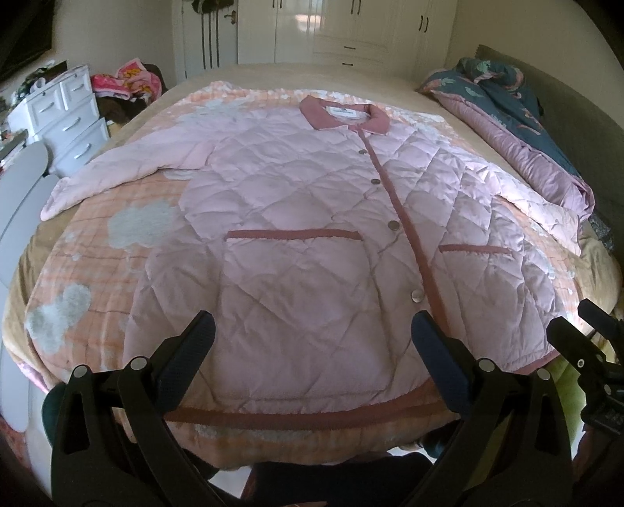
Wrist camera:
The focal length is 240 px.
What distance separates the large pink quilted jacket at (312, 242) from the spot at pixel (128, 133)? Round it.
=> Roughly 67 cm.
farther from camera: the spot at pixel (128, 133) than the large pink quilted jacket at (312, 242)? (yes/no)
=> Yes.
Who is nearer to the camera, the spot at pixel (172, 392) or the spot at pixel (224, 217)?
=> The spot at pixel (172, 392).
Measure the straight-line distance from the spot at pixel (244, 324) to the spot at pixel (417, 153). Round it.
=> Roughly 44 cm.
